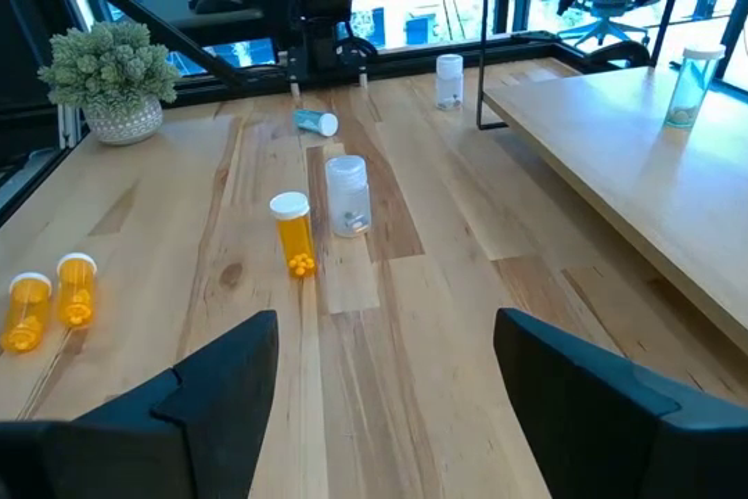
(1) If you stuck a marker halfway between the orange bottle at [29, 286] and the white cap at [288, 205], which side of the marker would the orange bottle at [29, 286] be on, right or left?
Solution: Left
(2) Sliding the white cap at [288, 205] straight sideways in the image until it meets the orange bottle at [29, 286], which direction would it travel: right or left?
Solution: Left
